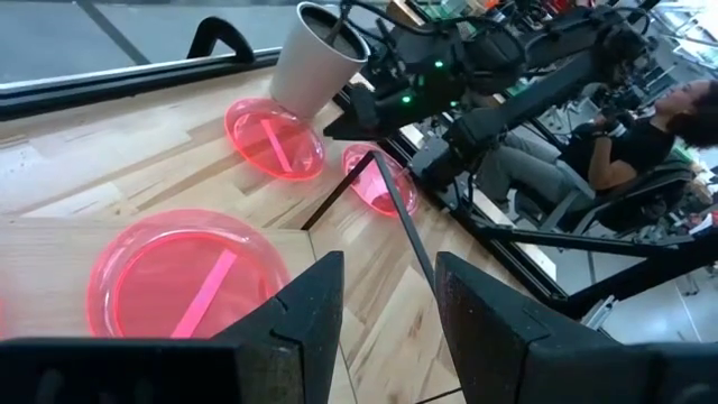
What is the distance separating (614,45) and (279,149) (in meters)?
0.51

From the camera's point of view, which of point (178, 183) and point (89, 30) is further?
point (89, 30)

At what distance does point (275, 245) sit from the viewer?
1.244 ft

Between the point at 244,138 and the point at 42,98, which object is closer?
the point at 42,98

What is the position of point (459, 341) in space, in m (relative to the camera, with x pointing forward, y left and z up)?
(0.086, -0.023, -0.033)

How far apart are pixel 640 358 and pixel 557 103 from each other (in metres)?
0.64

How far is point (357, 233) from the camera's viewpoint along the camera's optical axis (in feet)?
1.75

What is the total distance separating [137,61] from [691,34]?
15.415 feet

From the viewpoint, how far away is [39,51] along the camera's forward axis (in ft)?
4.77

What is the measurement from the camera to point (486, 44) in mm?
464

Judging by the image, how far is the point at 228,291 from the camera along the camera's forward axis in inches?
12.54

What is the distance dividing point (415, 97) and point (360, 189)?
0.18 meters

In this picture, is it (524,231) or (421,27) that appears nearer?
(421,27)

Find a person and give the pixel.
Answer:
(662, 124)

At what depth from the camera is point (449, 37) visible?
44.2cm

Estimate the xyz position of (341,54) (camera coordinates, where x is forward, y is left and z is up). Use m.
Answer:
(0.525, 0.029, 0.218)

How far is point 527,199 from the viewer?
207.7cm

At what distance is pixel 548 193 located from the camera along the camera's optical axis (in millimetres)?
1986
